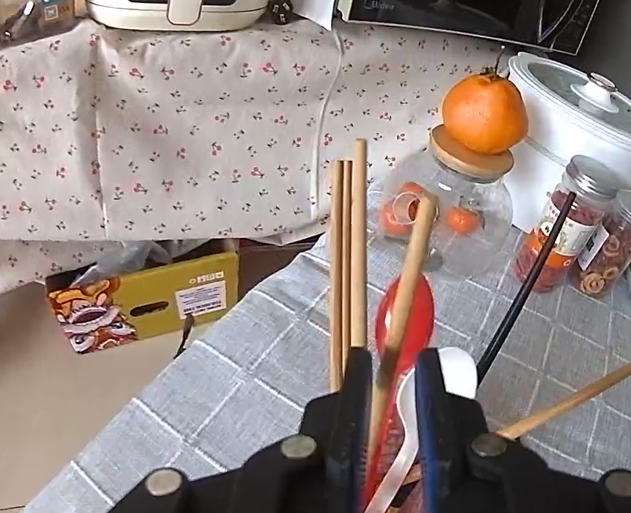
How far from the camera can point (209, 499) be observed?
0.07 meters

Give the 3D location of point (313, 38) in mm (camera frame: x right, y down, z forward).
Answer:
(-11, -265, 490)

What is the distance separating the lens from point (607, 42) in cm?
65.3

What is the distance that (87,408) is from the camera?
0.53m

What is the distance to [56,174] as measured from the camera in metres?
0.45

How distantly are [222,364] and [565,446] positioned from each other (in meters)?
0.29

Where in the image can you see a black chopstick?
(526, 288)

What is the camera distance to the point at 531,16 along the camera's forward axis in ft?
1.72

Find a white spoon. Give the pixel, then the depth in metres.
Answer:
[459,370], 0.192 metres

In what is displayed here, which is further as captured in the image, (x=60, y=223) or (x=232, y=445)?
(x=60, y=223)

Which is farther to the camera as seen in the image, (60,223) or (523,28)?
(523,28)

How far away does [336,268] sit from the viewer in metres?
0.19

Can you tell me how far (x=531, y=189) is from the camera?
451 mm

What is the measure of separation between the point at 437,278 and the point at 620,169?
0.24 metres

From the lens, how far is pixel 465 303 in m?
0.41

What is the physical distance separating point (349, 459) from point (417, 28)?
0.57 m

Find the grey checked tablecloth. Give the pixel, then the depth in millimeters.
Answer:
(626, 445), 300 millimeters

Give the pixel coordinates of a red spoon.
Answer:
[417,318]

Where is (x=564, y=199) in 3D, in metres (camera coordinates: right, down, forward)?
(0.235, -0.056, 0.367)

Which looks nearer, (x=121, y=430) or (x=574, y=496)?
(x=574, y=496)

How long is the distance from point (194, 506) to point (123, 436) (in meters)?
0.25
